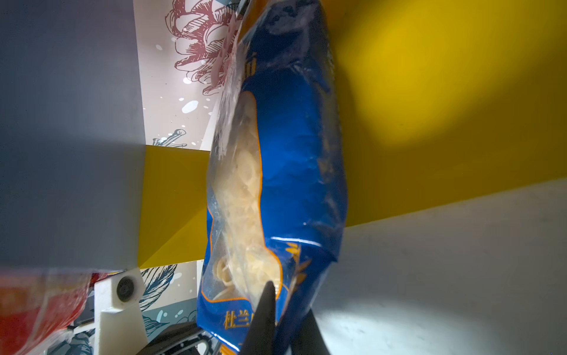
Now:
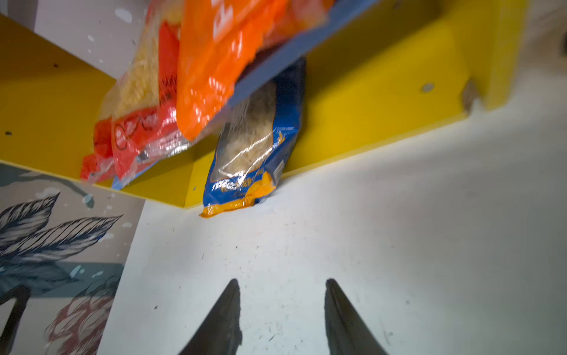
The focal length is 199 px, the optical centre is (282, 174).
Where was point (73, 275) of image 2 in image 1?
[159, 320]
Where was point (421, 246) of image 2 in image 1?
out of view
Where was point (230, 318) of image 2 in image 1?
on the gripper
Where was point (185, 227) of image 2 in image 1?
hidden
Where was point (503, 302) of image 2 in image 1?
out of view
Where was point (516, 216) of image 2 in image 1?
out of view
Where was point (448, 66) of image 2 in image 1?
out of view
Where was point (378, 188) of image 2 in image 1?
out of view
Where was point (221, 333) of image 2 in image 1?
on the gripper
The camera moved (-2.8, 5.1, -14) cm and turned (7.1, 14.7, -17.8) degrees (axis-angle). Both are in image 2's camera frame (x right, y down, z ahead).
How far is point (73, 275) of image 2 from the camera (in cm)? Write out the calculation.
Match in image 1: (159, 320)
Lens distortion: small, but non-square pixels can throw off triangulation
Depth: about 56.1 cm
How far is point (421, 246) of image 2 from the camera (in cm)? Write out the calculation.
Match in image 1: out of view, so can't triangulate
Depth: about 16.0 cm
